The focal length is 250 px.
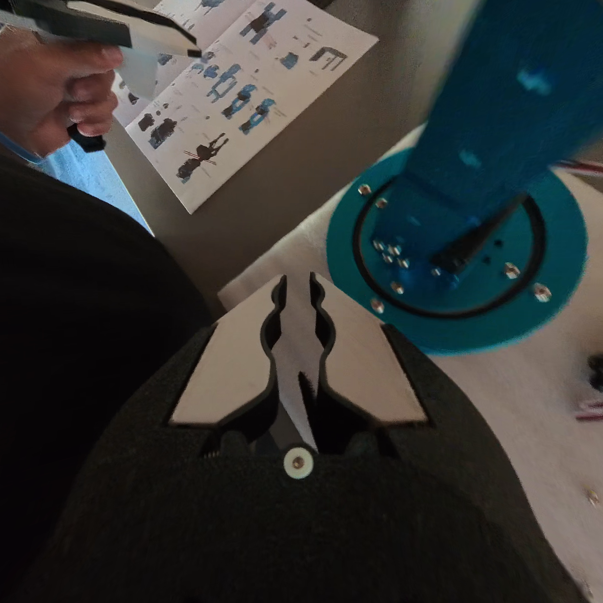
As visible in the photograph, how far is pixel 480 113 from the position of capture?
0.05 meters

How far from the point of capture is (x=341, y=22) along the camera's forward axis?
0.30m

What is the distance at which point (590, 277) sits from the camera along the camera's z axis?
170 mm

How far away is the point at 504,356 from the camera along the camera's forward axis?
172 mm

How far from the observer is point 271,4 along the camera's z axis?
336 millimetres

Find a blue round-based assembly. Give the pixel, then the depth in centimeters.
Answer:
(457, 254), 10.5 centimeters

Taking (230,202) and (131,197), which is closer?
(230,202)

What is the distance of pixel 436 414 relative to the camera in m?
0.07

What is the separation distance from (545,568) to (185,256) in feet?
1.00

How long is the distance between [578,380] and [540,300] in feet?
0.31

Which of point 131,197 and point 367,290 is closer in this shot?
point 367,290

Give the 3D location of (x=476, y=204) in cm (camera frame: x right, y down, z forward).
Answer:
(4.5, -2.5, 6.5)

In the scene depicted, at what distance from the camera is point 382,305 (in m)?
0.13

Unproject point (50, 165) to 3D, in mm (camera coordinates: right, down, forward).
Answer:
(-2432, -1314, 2448)

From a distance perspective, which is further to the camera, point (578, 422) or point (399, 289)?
point (578, 422)

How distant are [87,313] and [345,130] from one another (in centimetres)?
28.6

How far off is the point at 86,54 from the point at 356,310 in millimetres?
317

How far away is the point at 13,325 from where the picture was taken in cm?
14.4
